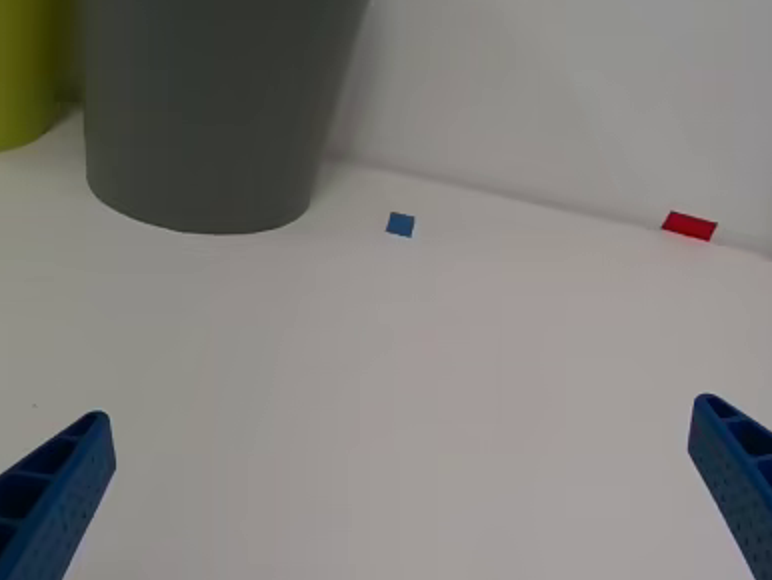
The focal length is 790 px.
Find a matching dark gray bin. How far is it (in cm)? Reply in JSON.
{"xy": [217, 35], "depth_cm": 44.0}
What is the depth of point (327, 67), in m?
0.49
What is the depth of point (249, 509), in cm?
30.2
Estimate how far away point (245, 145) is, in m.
0.48
